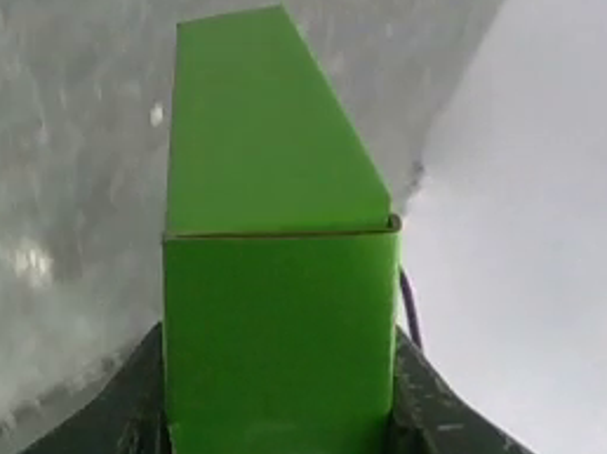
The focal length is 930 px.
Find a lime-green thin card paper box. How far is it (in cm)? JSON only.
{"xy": [283, 255], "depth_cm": 9.7}
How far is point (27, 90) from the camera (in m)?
0.278
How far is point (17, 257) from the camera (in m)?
0.331
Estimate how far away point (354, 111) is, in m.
0.580
